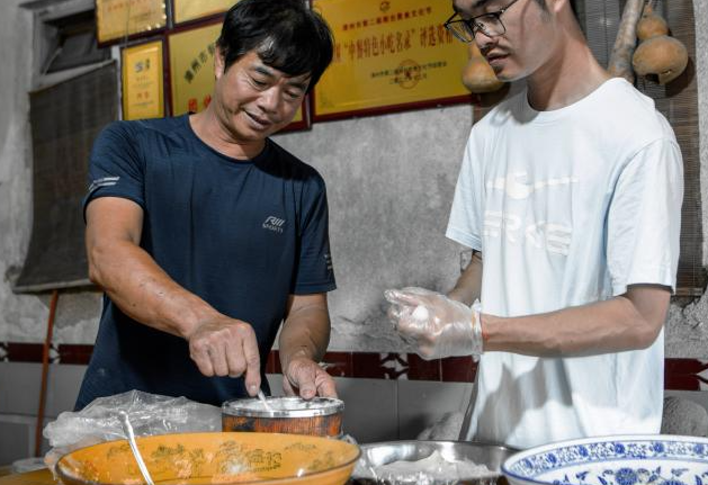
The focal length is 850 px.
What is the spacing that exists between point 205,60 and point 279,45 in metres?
1.90

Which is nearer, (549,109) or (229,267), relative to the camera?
(549,109)

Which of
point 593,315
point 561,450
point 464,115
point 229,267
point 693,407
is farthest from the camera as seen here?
point 464,115

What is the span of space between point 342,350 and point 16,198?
220 centimetres

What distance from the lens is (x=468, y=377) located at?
3067 mm

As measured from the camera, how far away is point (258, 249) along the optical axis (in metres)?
2.14

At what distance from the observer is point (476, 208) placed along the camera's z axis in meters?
1.98

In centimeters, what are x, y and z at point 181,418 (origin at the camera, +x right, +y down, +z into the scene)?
(-34, 34, 166)

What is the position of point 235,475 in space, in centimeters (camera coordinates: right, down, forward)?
(-18, 35, 129)

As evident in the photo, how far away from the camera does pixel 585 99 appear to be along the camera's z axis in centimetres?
169

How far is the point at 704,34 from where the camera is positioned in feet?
8.70

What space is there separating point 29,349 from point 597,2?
3259mm

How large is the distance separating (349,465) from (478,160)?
994mm

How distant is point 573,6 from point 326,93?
1.75 metres

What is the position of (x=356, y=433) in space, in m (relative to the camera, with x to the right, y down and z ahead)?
(0.01, 0.75, 3.34)

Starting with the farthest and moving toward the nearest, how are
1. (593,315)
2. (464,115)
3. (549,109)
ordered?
(464,115) > (549,109) > (593,315)

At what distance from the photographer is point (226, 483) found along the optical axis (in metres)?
1.01

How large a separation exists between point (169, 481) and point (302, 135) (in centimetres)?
239

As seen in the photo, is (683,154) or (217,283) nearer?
(217,283)

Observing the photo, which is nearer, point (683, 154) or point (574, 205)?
point (574, 205)

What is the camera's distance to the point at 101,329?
6.74 ft

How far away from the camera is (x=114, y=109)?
405cm

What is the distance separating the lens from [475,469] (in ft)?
4.14
